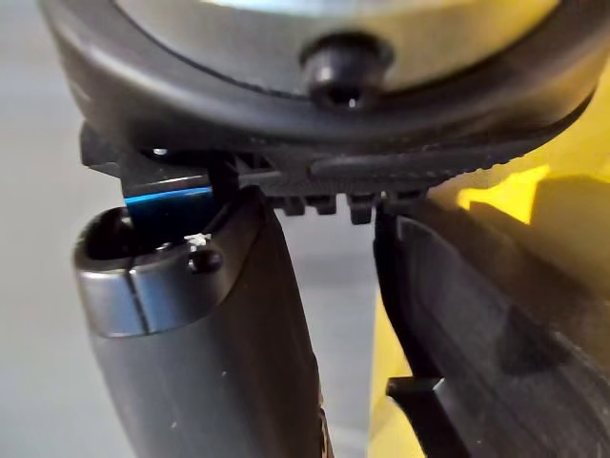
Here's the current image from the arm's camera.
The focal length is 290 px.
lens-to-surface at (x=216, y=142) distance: 60 millimeters
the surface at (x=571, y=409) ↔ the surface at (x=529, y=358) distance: 30 millimeters
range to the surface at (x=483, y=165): 61 millimeters
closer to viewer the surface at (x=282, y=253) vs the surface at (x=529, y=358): The surface at (x=282, y=253)
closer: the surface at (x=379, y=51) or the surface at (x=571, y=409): The surface at (x=379, y=51)
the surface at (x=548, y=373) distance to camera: 105 millimeters
